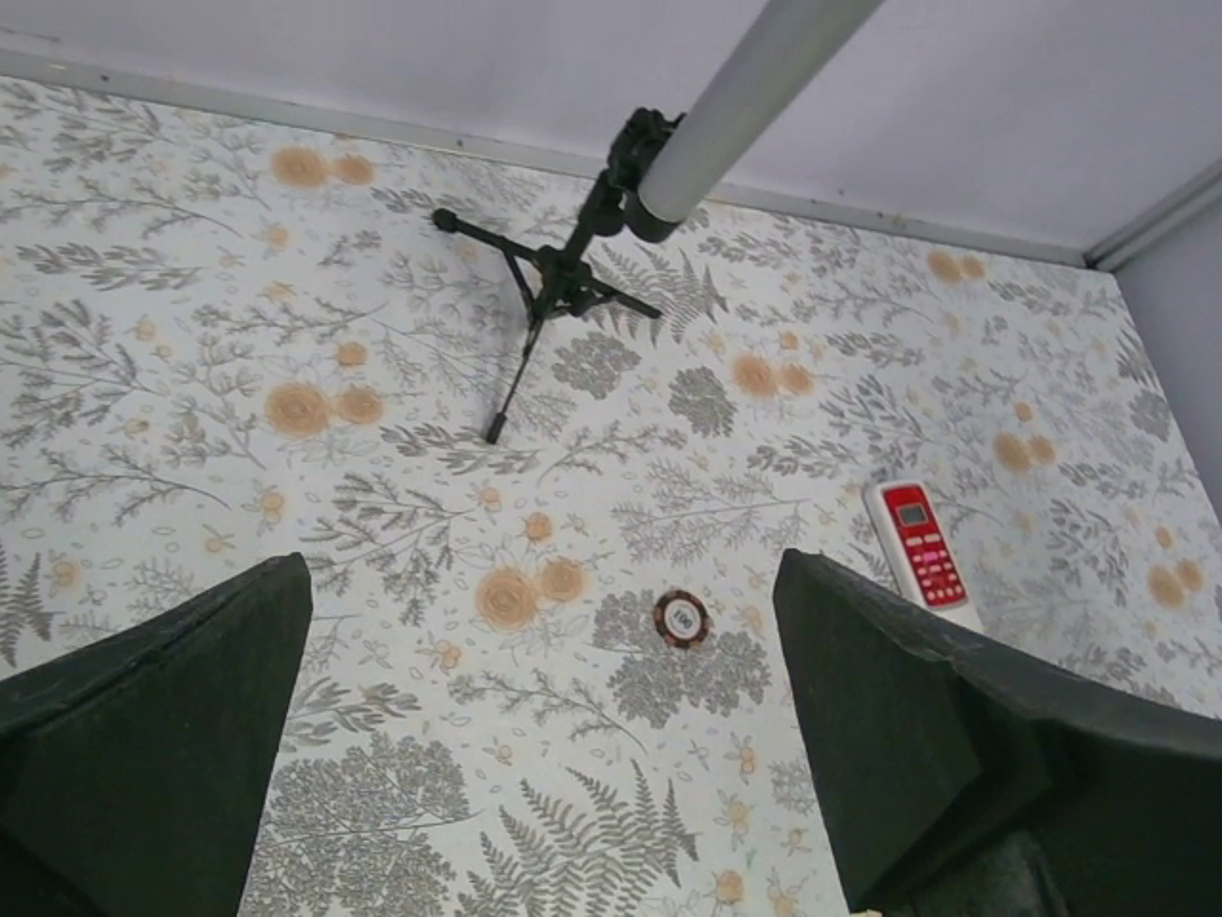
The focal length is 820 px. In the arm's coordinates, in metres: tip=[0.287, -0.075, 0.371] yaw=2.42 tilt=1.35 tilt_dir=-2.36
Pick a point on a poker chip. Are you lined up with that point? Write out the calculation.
Poker chip: pixel (680, 610)
Where the gripper would land if it went straight down: (345, 778)
Error right in the image ≈ 0.209 m
Error up in the image ≈ 0.116 m
Image right, in the arm's axes = (cos(yaw), sin(yaw)) = (cos(2.42), sin(2.42)) = (-0.751, 0.661)
Image up, in the arm's axes = (-sin(yaw), cos(yaw)) = (-0.661, -0.751)
Move = error right × image right + error up × image up = 0.209 × (-0.751, 0.661) + 0.116 × (-0.661, -0.751) = (-0.234, 0.051) m
New position = tip + move = (0.287, -0.075) + (-0.234, 0.051) = (0.053, -0.024) m
Length of the move = √((-0.234)² + 0.051²) = 0.239 m
Lined up (within 0.02 m)? 0.239 ≥ 0.02, so no
